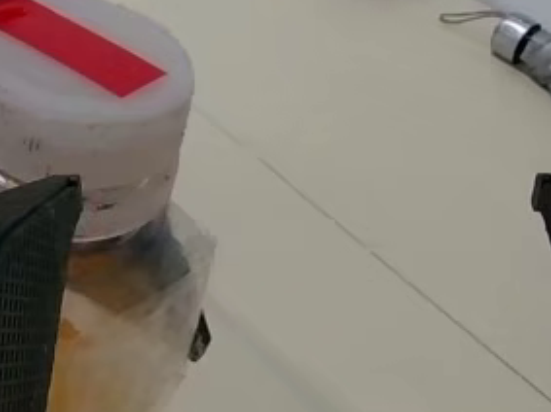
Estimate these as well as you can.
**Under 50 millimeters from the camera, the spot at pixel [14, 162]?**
No.

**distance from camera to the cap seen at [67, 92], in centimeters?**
11.7 centimeters.

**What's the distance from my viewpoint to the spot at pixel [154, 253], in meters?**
0.136 meters.

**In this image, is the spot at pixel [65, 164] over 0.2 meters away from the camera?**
No.

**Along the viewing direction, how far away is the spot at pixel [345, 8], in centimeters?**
60.0 centimeters.

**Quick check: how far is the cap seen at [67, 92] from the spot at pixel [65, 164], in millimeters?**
11 millimeters.

